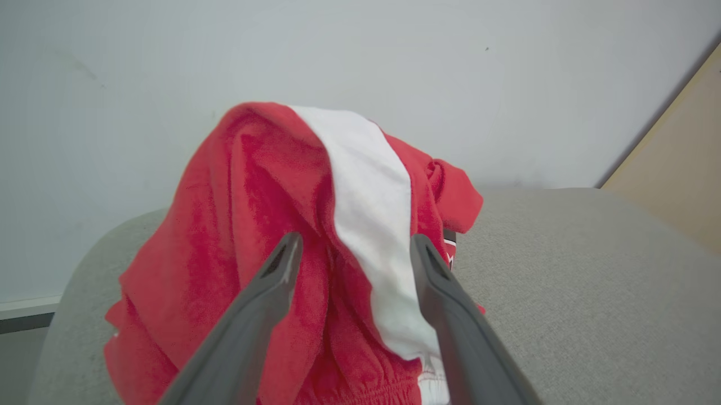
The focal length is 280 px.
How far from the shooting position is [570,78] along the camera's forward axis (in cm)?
50.6

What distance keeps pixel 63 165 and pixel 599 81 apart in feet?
3.010

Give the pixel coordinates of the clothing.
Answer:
(254, 197)

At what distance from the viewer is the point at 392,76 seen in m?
0.387

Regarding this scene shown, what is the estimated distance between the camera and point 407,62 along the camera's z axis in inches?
14.99

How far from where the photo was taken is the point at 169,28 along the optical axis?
0.884 feet

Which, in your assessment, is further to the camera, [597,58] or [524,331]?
[597,58]

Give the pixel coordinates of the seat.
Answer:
(563,270)

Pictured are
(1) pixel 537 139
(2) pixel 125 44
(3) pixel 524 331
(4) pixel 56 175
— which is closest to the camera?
(3) pixel 524 331

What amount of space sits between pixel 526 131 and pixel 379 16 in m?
0.402

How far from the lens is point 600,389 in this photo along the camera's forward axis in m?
0.183

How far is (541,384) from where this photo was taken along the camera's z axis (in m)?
0.182

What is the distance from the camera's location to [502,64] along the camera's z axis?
1.429 ft

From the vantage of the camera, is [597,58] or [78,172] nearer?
[78,172]

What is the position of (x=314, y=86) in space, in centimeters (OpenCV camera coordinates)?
(-5.8, -18.2, 36.0)

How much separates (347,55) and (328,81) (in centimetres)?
4.0

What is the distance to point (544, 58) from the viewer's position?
454 mm

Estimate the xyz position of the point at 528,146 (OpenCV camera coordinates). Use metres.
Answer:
(0.374, -0.170, 0.591)

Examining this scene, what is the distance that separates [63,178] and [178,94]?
0.179 meters
